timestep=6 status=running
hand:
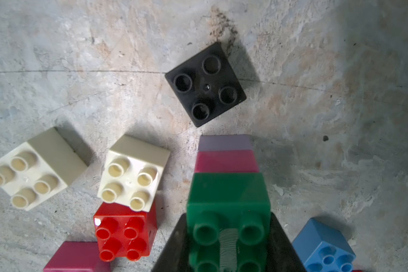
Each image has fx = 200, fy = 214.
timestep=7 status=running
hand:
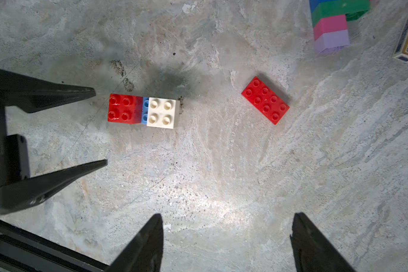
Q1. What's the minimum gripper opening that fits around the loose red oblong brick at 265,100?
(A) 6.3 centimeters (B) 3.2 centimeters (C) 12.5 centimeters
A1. B

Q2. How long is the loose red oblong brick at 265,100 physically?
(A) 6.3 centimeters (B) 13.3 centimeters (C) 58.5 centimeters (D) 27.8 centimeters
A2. A

